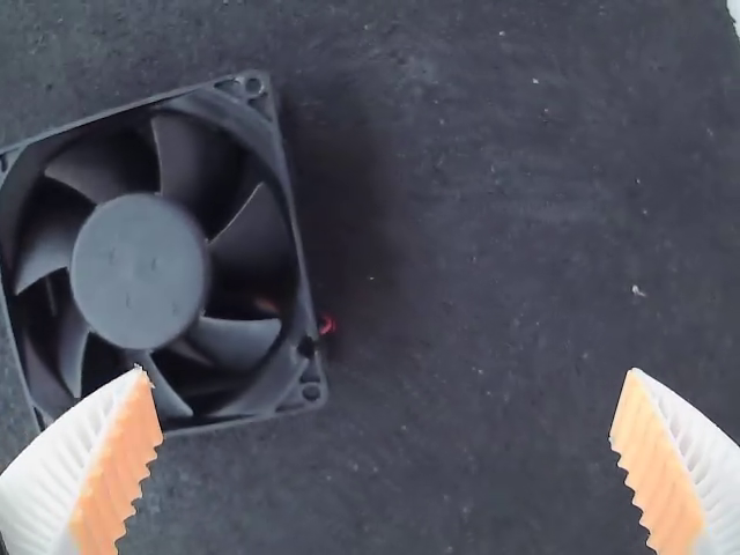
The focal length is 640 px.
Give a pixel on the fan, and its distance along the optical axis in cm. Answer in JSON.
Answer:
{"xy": [155, 285], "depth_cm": 15.5}

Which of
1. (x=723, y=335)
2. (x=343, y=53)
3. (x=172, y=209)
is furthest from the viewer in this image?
(x=723, y=335)

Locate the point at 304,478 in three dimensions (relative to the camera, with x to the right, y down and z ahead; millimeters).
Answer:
(-25, 63, 205)

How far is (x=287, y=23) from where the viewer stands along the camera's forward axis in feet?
0.600

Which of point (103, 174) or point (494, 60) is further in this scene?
point (494, 60)

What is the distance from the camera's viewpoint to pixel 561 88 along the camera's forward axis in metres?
0.191

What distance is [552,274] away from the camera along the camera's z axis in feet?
0.657

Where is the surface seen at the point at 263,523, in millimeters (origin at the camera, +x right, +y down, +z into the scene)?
(-41, 81, 207)

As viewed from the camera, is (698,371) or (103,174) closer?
(103,174)

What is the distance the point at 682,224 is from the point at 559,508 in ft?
0.369

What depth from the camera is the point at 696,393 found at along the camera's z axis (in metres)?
0.212

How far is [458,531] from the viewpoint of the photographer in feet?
0.699

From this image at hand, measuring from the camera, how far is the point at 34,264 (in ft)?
0.531

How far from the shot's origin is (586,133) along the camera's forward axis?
0.637ft

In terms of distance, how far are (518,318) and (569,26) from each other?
0.101 m

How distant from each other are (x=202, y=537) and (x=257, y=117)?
0.480 feet

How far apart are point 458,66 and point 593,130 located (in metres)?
0.050

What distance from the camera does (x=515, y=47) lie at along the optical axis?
18.9cm
